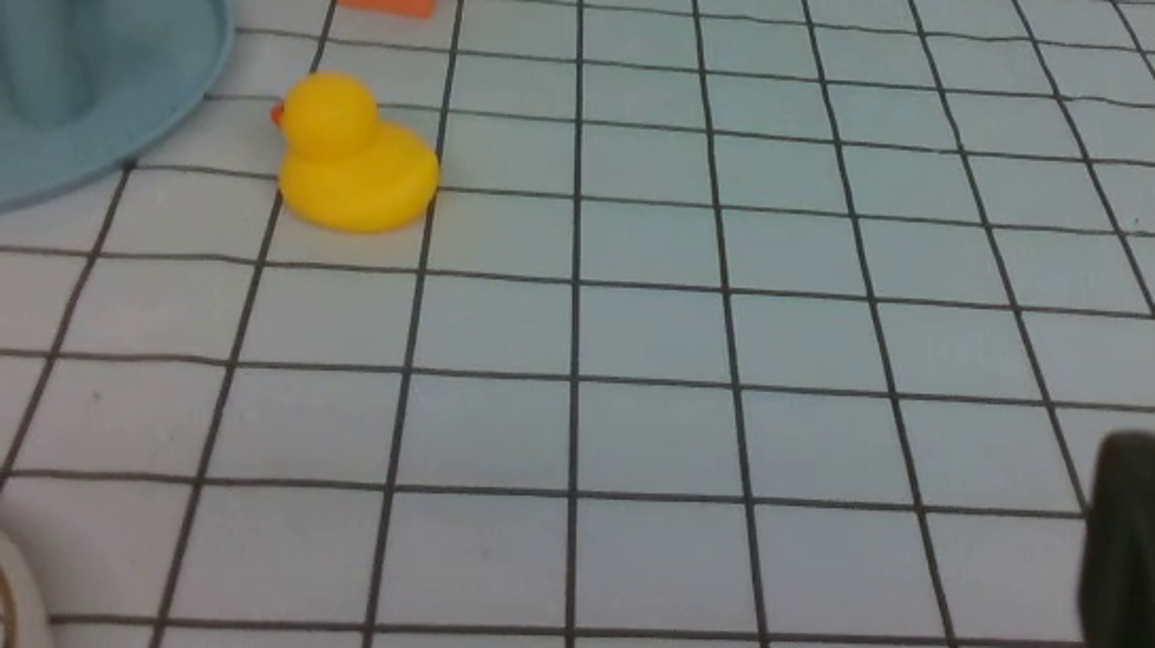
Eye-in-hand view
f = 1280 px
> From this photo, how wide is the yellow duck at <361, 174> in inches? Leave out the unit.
1.9
